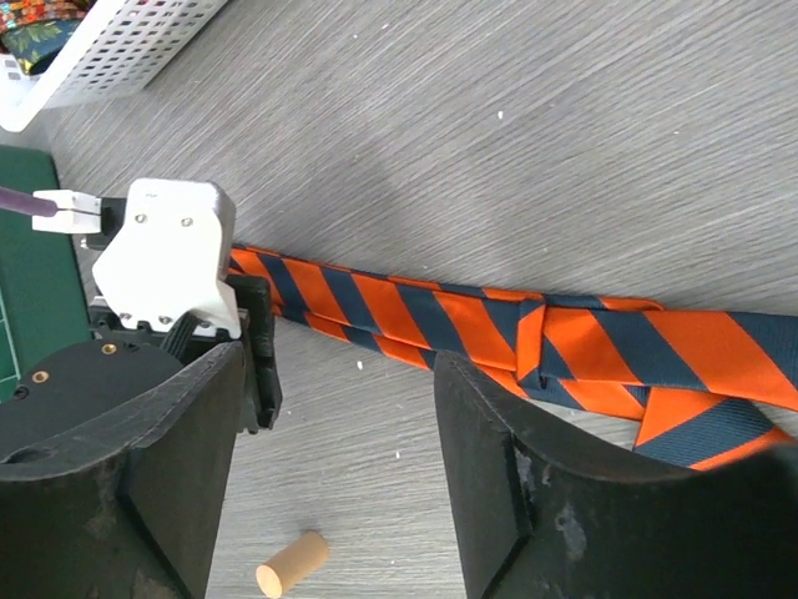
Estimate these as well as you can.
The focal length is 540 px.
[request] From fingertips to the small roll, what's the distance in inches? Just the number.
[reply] 11.2
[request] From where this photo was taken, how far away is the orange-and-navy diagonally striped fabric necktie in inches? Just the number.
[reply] 9.5
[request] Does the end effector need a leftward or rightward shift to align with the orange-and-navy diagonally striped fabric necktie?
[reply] right
